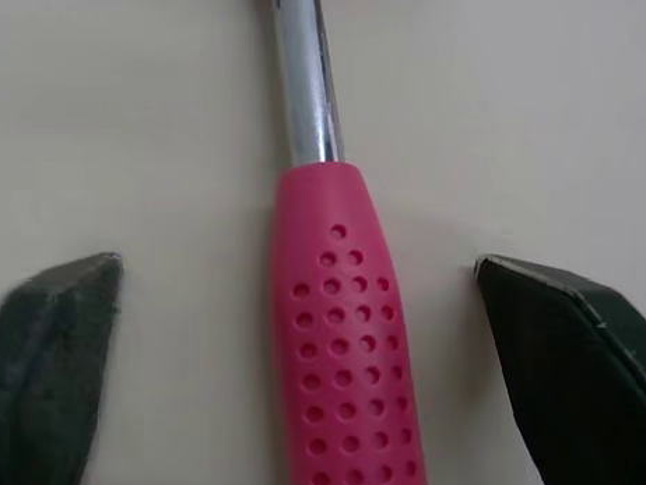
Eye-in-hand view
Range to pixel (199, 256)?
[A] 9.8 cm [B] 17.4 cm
[A]
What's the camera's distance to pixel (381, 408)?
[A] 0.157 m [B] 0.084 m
[B]
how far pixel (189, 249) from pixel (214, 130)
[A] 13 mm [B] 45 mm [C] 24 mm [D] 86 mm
[C]
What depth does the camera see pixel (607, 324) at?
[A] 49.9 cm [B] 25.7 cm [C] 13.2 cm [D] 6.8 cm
[D]
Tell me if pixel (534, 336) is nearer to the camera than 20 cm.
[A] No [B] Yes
[B]
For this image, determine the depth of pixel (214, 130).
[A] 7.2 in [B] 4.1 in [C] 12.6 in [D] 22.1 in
[B]
